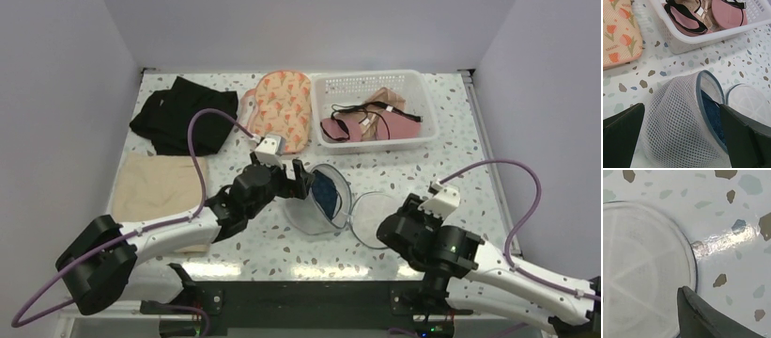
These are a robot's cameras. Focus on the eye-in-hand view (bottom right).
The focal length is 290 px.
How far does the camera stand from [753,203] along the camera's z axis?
28.4 cm

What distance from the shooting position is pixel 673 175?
0.964ft

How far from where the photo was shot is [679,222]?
285mm

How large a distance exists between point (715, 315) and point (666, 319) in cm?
16.5

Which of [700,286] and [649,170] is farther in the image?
[649,170]

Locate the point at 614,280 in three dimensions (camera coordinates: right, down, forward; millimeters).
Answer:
(-71, 26, 276)

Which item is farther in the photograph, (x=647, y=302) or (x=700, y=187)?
(x=700, y=187)

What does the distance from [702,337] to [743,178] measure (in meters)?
0.223

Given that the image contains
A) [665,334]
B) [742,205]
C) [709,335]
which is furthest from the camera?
[742,205]

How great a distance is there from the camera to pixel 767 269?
0.894 ft

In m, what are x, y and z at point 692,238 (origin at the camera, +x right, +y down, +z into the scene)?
(0.005, -0.015, 0.281)

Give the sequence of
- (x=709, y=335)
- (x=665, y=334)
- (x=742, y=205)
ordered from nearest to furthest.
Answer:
(x=709, y=335)
(x=665, y=334)
(x=742, y=205)

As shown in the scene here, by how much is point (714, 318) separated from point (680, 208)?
19.6cm

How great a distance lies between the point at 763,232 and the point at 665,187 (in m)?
0.104

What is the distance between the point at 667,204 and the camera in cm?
28.9

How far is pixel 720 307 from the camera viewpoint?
26.8 centimetres

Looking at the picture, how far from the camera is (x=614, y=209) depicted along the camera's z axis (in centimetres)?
28.6

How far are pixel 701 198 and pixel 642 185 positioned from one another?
2.45 inches

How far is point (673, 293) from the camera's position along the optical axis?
0.878ft

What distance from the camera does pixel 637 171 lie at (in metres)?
0.297

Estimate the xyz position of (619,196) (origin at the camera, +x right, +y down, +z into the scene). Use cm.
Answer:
(-7.1, -6.0, 29.3)

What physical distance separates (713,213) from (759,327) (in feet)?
0.370

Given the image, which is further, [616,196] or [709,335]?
[616,196]
